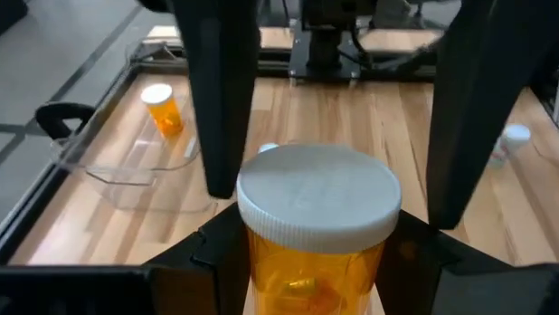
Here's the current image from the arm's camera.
Of the spot at 506,153 and the spot at 244,287, the camera is farther from the spot at 506,153.
Depth-wise, of the spot at 374,185 and the spot at 160,147, the nearer is the spot at 374,185.
The z-distance from the camera to the spot at 211,70 is 77 millimetres.
The range from the camera to the spot at 376,241 is 72 millimetres.
